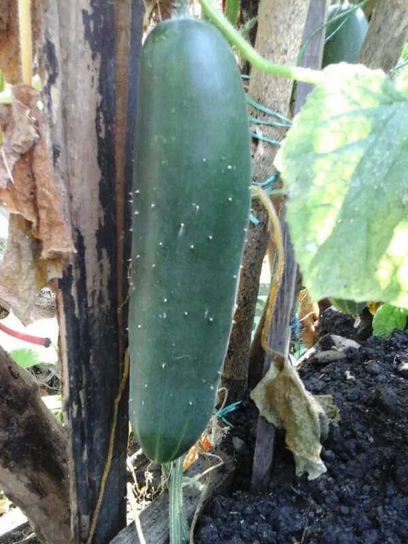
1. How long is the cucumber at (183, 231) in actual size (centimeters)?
Maybe 21.6 centimeters.
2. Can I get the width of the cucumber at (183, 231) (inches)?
Looks like 2.2 inches.
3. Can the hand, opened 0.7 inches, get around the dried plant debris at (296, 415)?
no
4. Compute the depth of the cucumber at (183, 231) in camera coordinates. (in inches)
It's roughly 14.3 inches from the lens.
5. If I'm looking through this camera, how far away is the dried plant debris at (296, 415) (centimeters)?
Its depth is about 47.1 centimeters.
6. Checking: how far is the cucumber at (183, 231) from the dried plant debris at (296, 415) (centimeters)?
Approximately 16.8 centimeters.
